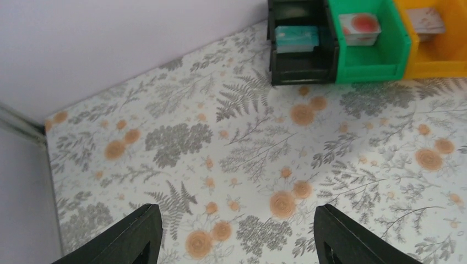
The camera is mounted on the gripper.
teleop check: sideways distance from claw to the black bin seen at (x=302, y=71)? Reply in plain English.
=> The side-to-side move that centers the gripper on the black bin is 119 millimeters right.
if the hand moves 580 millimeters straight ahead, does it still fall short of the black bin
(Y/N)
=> N
